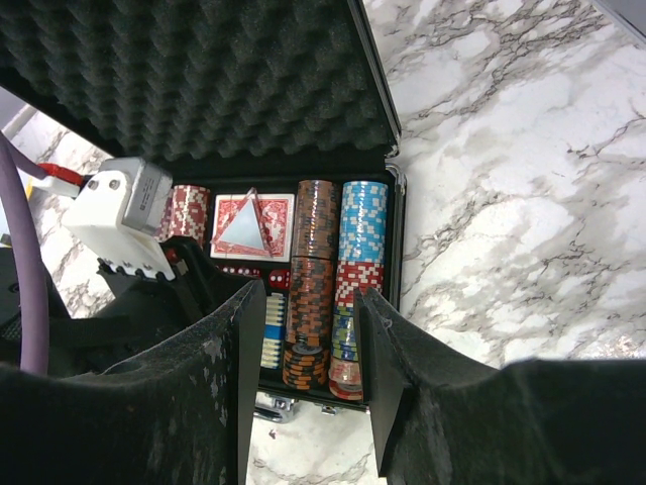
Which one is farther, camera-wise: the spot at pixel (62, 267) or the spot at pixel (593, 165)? The spot at pixel (62, 267), it's more distant.
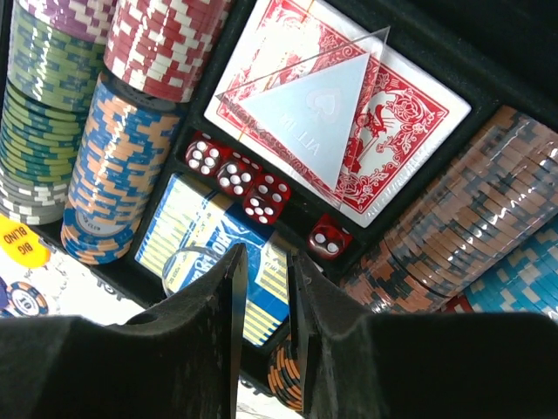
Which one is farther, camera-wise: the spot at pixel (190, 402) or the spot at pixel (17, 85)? The spot at pixel (17, 85), it's more distant.
